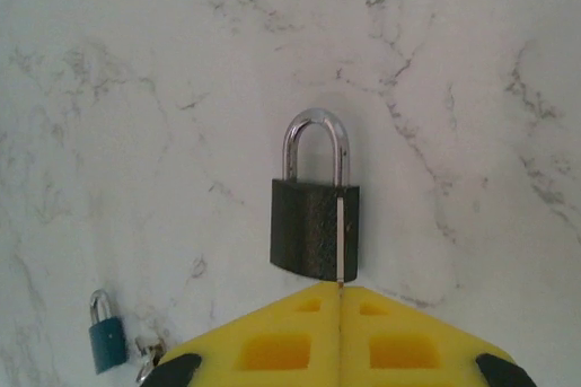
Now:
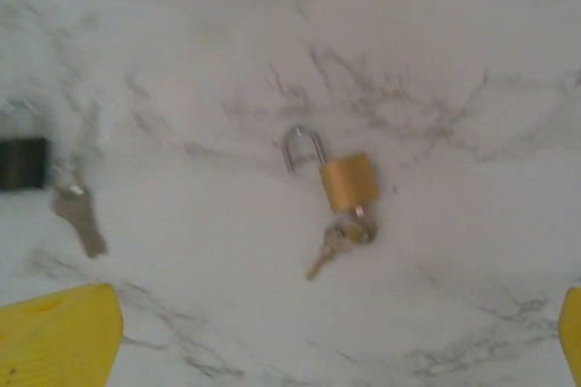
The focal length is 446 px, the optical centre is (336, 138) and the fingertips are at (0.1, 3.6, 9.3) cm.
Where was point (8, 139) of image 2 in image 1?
[300, 181]
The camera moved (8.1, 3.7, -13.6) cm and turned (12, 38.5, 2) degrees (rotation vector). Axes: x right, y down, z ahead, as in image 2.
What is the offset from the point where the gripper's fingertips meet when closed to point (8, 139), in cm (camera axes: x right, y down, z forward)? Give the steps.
Match in image 1: (300, 181)
Lens distortion: small
With the camera's turn undone = (300, 181) rotated by (-12, -38.5, -2) degrees = (-93, 328)
Disparity in y = 328 − 139 = 189 px
Pixels from centre = 328 − 138 = 190 px
Depth = (focal length × move down − pixels from centre × move ahead) ÷ disparity = (446 × 3.7 − 190 × (-13.6)) ÷ 189 = (1650.2 − (-2584)) ÷ 189 = 4234.2 ÷ 189 = 22.4 cm
Right of the camera ≈ -16.7 cm
Down from the camera ≈ 0.1 cm
From the fingertips = (right, down, depth) − fingertips = (-16.7, 0.1, 22.4) − (0.1, 3.6, 9.3) = (-16.8, -3.5, 13.1) cm
Is that point where the fingertips would close? no
